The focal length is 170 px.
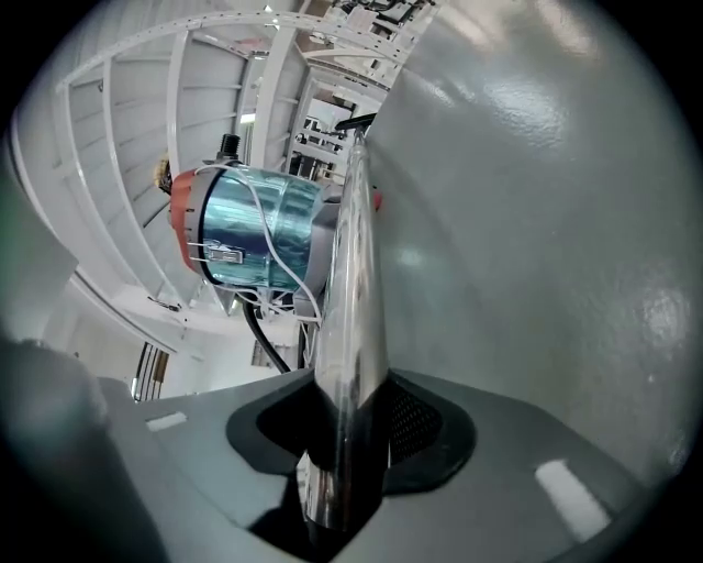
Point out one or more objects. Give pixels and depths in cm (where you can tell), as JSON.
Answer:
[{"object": "canister", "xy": [257, 236], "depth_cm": 27.8}, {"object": "chrome wand", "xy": [353, 274]}]

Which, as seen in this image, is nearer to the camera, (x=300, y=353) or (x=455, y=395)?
(x=455, y=395)

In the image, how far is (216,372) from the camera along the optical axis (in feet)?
11.26

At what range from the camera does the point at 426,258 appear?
6.40 inches

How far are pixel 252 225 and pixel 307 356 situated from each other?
556 millimetres

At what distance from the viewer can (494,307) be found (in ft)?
0.29

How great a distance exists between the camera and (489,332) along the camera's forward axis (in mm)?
90

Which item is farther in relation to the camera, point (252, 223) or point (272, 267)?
point (272, 267)

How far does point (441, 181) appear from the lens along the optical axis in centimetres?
14.9

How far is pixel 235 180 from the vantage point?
0.25m

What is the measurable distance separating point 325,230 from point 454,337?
0.885 ft

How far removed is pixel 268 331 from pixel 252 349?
11.902 ft

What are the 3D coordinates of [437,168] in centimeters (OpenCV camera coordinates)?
(9.8, -13.3, 15.4)

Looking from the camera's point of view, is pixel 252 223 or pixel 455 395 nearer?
pixel 455 395

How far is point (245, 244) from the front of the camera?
27.6 cm

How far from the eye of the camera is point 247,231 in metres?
0.27

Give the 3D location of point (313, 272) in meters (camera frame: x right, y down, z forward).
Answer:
(-0.078, -0.028, 0.332)

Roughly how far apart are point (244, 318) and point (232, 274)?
4.948 ft
